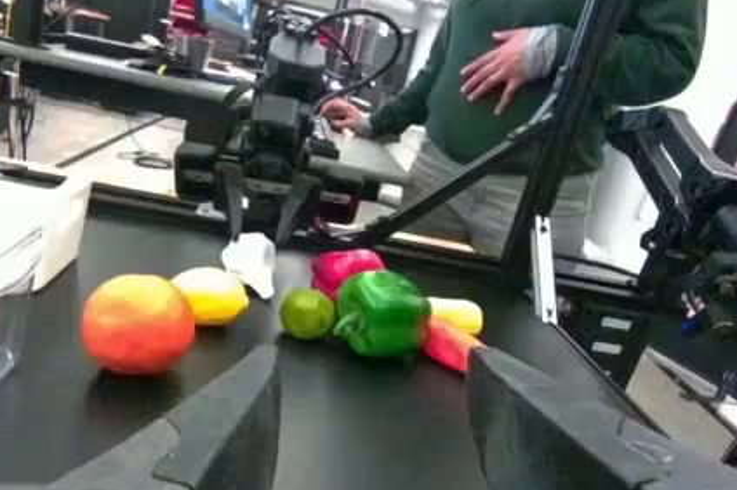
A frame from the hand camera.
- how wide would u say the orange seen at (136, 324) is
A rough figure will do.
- That'd be about 0.07 m.
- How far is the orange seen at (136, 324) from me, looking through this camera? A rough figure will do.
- Roughly 0.37 m from the viewpoint.
